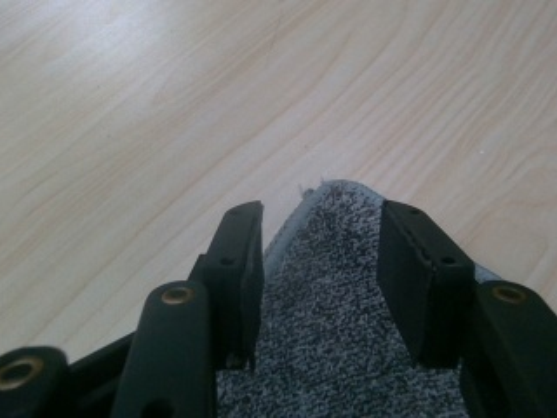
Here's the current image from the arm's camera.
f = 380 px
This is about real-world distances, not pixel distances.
Report the point-to-point distance between pixel (x=51, y=171) and pixel (x=79, y=82). Reply in plain English. Answer: approx 2.1 in
Depth reading at pixel (x=227, y=237)? Reply in plain English. Answer: The camera is 3.4 in from pixel (x=227, y=237).
Estimate how far from the lens pixel (x=317, y=366) is. Reply in plain English. Answer: About 5.4 in.
